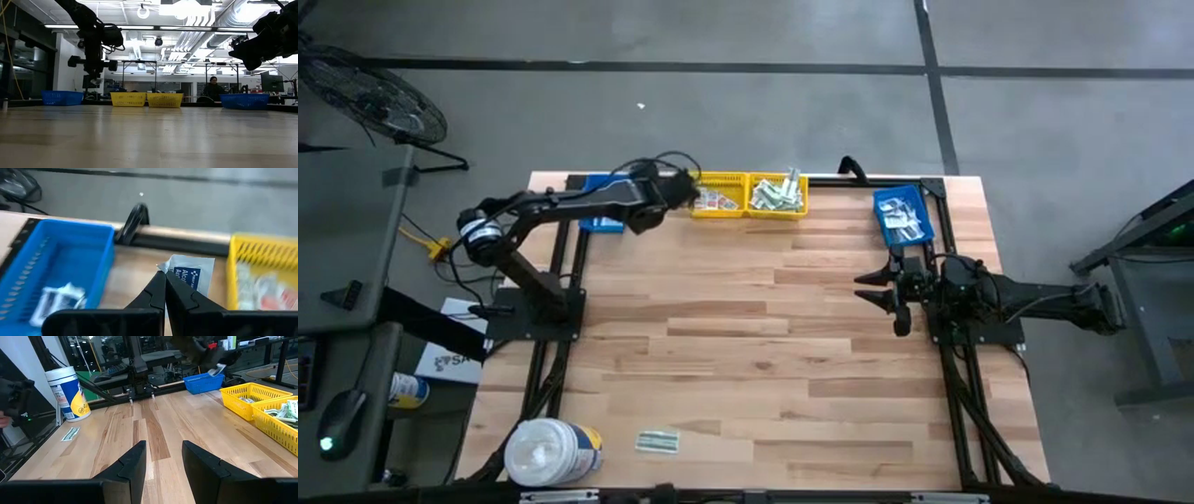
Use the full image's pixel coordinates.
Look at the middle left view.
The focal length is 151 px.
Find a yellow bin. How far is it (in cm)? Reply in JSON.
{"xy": [261, 261], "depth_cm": 20.3}
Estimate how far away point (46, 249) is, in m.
0.217
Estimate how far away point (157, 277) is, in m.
0.091
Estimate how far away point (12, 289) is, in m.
0.178
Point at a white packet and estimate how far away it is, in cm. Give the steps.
Location: (58, 299)
Edge pixels: (34, 310), (83, 289)
Size in the image = √((83 - 34)² + (310 - 289)²) = 53 px
Actual size ≈ 7.1 cm
Depth = focal length · actual size / size in the image = 151 · 7.1 / 53 = 20.2 cm
